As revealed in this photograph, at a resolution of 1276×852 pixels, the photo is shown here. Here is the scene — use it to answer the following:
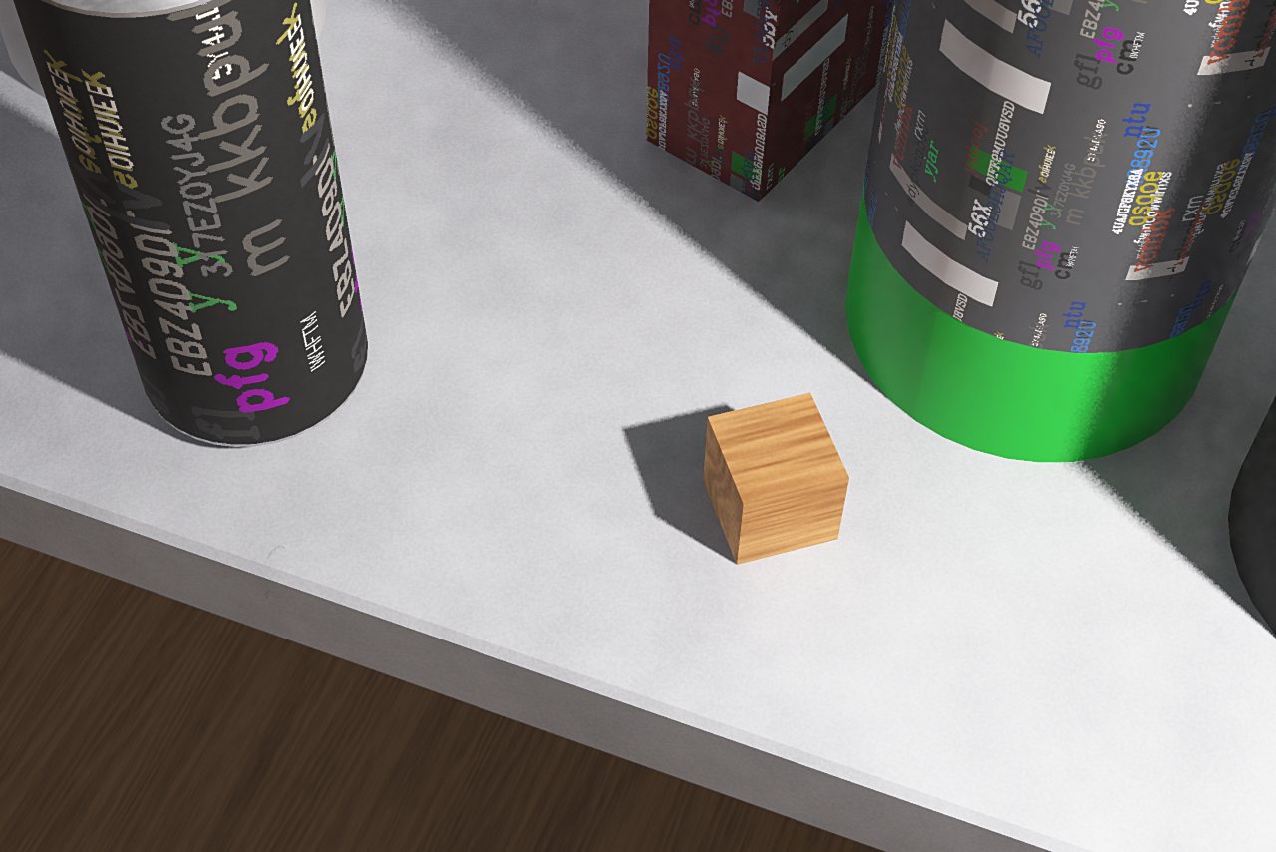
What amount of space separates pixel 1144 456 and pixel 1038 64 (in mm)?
123

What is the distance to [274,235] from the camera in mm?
360

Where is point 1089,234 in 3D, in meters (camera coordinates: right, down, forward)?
(0.089, -0.038, 0.353)

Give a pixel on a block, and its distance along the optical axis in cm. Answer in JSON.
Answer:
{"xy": [775, 478], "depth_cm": 38.1}

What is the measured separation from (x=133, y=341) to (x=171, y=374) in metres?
0.012

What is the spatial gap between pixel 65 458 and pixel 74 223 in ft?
0.242

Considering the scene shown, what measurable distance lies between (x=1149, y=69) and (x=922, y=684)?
0.136 m

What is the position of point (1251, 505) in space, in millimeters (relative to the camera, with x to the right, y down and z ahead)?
(132, 17, 387)

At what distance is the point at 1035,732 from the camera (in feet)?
1.221

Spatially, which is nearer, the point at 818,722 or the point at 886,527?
the point at 818,722

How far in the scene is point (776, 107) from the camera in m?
0.439

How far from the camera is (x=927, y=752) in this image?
1.211 feet

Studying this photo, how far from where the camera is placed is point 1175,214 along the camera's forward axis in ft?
1.144

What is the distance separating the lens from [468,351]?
1.414 ft

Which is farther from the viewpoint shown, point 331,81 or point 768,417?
point 331,81

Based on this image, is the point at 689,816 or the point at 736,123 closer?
the point at 736,123

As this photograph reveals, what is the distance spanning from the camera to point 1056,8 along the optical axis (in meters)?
0.315

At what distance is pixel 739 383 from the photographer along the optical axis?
1.398ft
